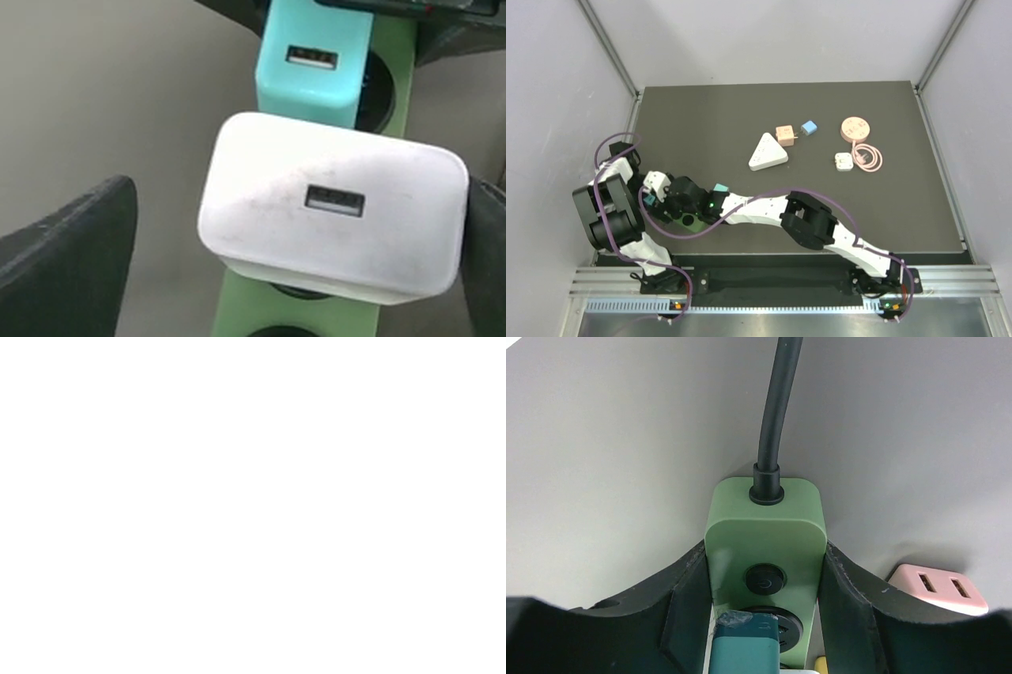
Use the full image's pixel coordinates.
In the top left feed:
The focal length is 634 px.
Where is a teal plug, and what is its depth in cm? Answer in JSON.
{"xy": [312, 81], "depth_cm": 15.2}
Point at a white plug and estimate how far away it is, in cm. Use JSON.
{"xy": [333, 205], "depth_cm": 12.8}
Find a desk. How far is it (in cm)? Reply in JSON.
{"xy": [3, 68], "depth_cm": 23.2}
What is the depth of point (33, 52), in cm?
23.5
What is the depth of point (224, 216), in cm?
12.7
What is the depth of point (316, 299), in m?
0.176
